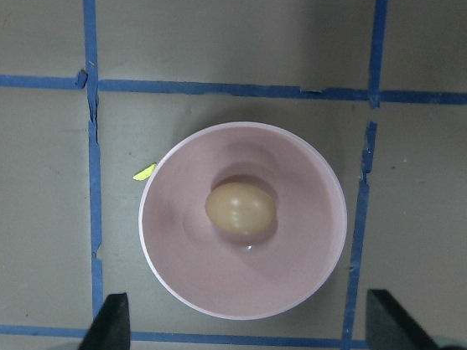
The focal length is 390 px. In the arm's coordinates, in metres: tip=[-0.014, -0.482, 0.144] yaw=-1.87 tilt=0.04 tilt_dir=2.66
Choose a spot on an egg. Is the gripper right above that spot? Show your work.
Egg: pixel (242, 209)
Where the gripper would land: (232, 208)
Offset right in the picture ~ 0.008 m
Offset up in the picture ~ -0.001 m
Picture right, in the arm's axes = (cos(yaw), sin(yaw)) = (cos(-1.87), sin(-1.87)) = (-0.295, -0.956)
Picture up, in the arm's axes = (-sin(yaw), cos(yaw)) = (0.956, -0.295)
Move = offset right * picture right + offset up * picture up = 0.008 * (-0.295, -0.956) + (-0.001) * (0.956, -0.295) = (-0.003, -0.007) m
Target = tip + move = (-0.014, -0.482) + (-0.003, -0.007) = (-0.017, -0.489) m
Distance to move = sqrt((-0.003)**2 + (-0.007)**2) = 0.008 m
Lined up (within 0.02 m)? 0.008 < 0.02, so yes
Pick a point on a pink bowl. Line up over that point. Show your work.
Pink bowl: pixel (230, 279)
Where the gripper would land: (232, 208)
Offset right in the picture ~ -0.003 m
Offset up in the picture ~ -0.062 m
Picture right, in the arm's axes = (cos(yaw), sin(yaw)) = (cos(-1.87), sin(-1.87)) = (-0.295, -0.956)
Picture up, in the arm's axes = (-sin(yaw), cos(yaw)) = (0.956, -0.295)
Move = offset right * picture right + offset up * picture up = -0.003 * (-0.295, -0.956) + (-0.062) * (0.956, -0.295) = (-0.058, 0.021) m
Target = tip + move = (-0.014, -0.482) + (-0.058, 0.021) = (-0.072, -0.461) m
Distance to move = sqrt((-0.058)**2 + 0.021**2) = 0.062 m
Lined up to begin with (within 0.02 m)? 0.062 >= 0.02, so no
